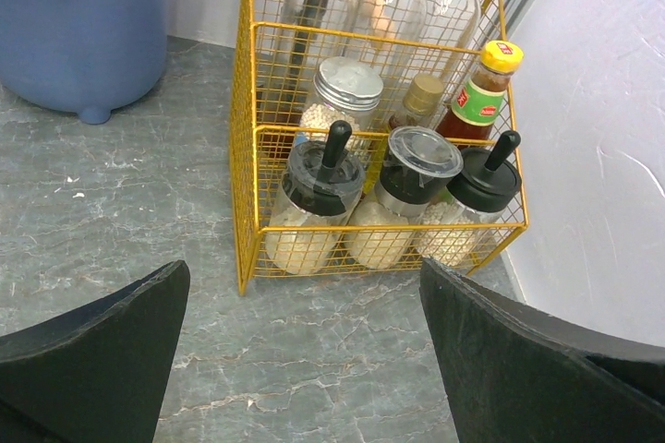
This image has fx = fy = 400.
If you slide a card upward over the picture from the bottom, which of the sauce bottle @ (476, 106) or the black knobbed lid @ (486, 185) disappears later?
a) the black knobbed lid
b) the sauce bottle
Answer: b
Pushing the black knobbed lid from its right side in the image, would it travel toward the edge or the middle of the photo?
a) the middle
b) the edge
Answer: a
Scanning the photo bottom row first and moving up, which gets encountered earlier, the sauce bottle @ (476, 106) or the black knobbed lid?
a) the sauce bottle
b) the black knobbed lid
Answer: b
